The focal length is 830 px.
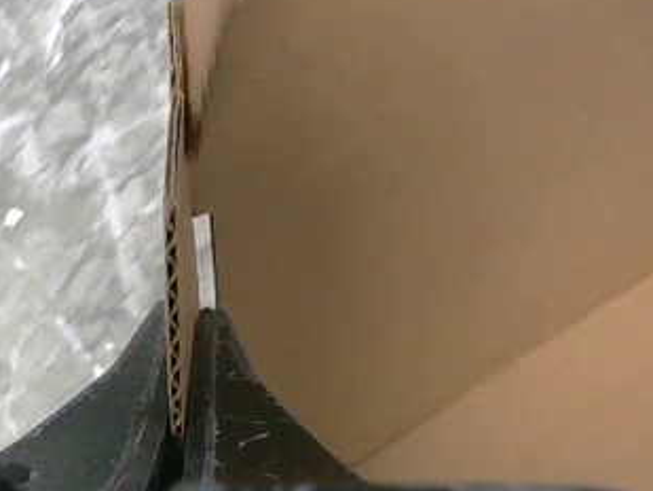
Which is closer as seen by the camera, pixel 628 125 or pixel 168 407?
pixel 168 407

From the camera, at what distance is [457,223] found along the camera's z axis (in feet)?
0.681

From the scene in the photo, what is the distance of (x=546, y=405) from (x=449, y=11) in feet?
0.486

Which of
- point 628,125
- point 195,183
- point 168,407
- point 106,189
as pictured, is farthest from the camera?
point 106,189

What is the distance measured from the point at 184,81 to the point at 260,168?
0.025 meters

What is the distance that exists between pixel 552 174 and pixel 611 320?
0.271ft

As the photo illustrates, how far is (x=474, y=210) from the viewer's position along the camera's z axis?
209mm

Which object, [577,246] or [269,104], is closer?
[269,104]

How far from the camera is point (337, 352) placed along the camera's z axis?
20.6cm

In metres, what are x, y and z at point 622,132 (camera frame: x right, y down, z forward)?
(0.079, -0.031, 0.232)

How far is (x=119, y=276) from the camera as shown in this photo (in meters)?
0.287

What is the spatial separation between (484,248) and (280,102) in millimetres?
93

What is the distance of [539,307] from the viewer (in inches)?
10.23

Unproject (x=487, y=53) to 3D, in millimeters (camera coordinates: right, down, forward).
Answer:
(34, -41, 179)

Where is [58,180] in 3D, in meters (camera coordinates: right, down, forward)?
(-0.099, -0.024, 0.298)

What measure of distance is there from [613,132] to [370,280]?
83mm

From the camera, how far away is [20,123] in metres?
0.305

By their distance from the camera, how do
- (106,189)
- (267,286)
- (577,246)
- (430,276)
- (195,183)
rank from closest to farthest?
(195,183) → (267,286) → (430,276) → (577,246) → (106,189)

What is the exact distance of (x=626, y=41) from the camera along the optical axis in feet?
0.687

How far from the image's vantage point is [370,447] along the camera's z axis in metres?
0.246

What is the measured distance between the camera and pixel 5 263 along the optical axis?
0.284 meters

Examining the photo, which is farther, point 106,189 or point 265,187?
point 106,189

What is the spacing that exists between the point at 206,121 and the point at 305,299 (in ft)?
0.193
